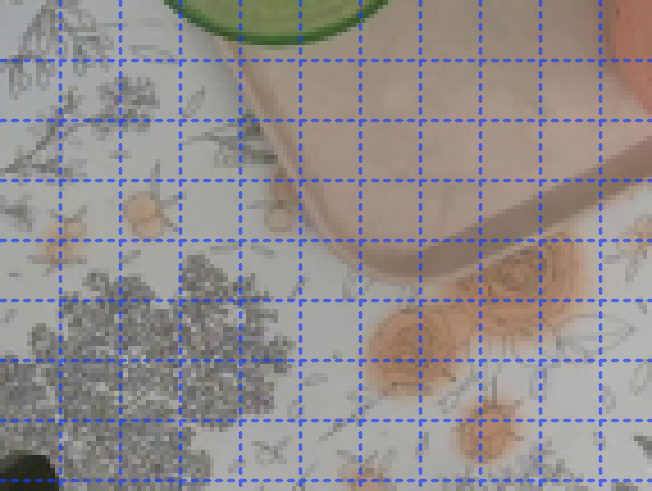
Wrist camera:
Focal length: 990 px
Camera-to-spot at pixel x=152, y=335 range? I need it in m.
0.328 metres

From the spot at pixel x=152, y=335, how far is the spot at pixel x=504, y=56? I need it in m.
0.142 metres

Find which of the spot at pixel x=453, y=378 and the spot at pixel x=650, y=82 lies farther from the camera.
the spot at pixel x=453, y=378

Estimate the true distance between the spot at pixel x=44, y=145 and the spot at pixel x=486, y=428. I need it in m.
0.172 metres

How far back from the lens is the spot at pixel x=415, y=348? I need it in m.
0.328 metres

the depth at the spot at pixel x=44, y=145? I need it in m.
0.315 metres

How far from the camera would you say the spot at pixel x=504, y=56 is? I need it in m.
0.306 metres

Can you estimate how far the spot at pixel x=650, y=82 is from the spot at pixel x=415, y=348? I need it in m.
0.120 metres

